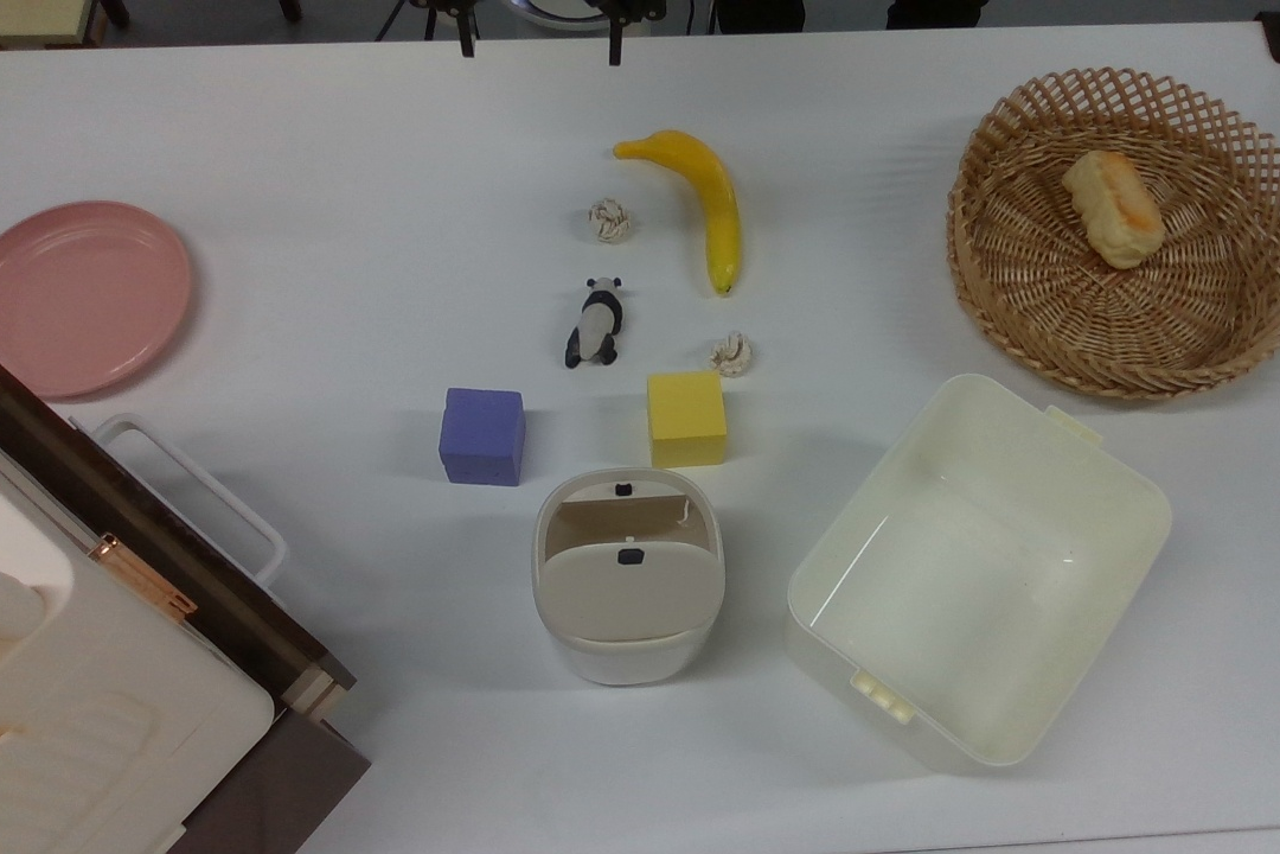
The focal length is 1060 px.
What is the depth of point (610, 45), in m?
0.660
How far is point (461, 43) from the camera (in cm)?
66.1
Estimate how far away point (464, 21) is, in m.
0.644
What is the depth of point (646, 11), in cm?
63.1
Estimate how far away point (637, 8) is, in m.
0.637
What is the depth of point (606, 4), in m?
0.626
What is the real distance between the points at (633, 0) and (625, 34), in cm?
2.7
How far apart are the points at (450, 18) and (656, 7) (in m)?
0.127
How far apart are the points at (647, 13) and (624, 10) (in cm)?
1.4
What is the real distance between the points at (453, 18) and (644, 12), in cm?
11.8
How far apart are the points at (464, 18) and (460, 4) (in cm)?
1.3
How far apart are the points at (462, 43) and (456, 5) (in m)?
0.034
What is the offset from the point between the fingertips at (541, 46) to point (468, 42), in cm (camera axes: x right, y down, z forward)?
-4.3, 0.3, -1.7
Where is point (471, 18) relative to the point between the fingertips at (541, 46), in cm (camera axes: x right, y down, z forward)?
-4.1, -1.1, -1.9
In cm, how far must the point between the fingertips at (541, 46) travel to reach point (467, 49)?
4.7
